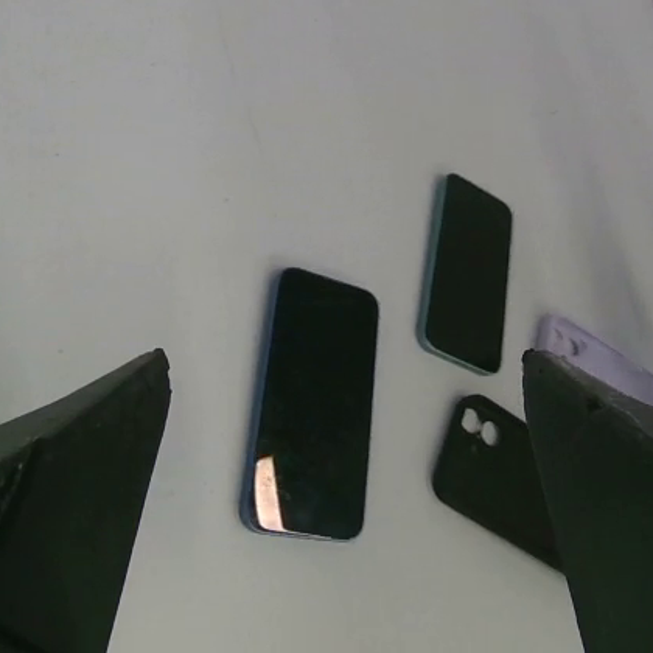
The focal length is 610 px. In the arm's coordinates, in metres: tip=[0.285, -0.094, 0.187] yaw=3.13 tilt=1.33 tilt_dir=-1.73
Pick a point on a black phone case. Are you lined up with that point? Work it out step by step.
Black phone case: pixel (490, 482)
Spot straight below the gripper: (150, 451)
Gap right in the image ≈ 0.217 m
Gap up in the image ≈ -0.005 m
Image right, in the arm's axes = (cos(yaw), sin(yaw)) = (cos(3.13), sin(3.13)) = (-1.000, 0.012)
Image up, in the arm's axes = (-sin(yaw), cos(yaw)) = (-0.012, -1.000)
Move = gap right · image right + gap up · image up = 0.217 · (-1.000, 0.012) + (-0.005) · (-0.012, -1.000) = (-0.217, 0.008) m
Target = tip + move = (0.285, -0.094) + (-0.217, 0.008) = (0.068, -0.086) m
Distance to move = √((-0.217)² + 0.008²) = 0.217 m
Lined up (within 0.02 m)? 0.217 ≥ 0.02, so no
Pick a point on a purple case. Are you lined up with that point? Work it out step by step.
Purple case: pixel (563, 338)
Spot straight below the gripper: (150, 451)
Gap right in the image ≈ 0.307 m
Gap up in the image ≈ 0.107 m
Image right, in the arm's axes = (cos(yaw), sin(yaw)) = (cos(3.13), sin(3.13)) = (-1.000, 0.012)
Image up, in the arm's axes = (-sin(yaw), cos(yaw)) = (-0.012, -1.000)
Move = gap right · image right + gap up · image up = 0.307 · (-1.000, 0.012) + 0.107 · (-0.012, -1.000) = (-0.308, -0.103) m
Target = tip + move = (0.285, -0.094) + (-0.308, -0.103) = (-0.023, -0.197) m
Distance to move = √((-0.308)² + (-0.103)²) = 0.325 m
Lined up (within 0.02 m)? 0.325 ≥ 0.02, so no
